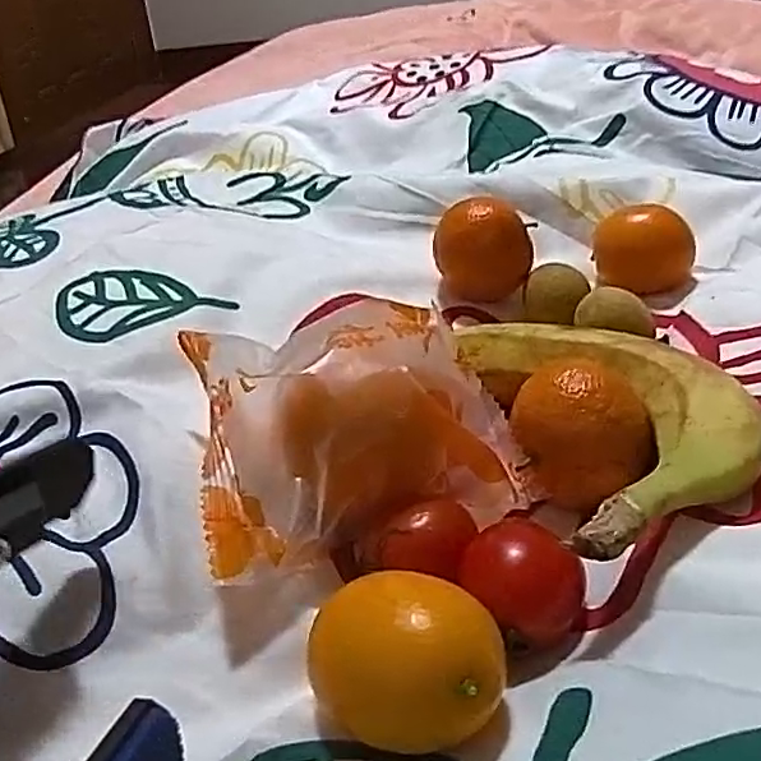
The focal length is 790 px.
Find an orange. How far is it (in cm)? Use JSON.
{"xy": [406, 659], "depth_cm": 14.6}
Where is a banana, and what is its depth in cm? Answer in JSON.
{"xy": [683, 406], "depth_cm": 19.7}
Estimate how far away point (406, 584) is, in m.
0.160
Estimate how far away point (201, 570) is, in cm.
18.7
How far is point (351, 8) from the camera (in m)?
2.931
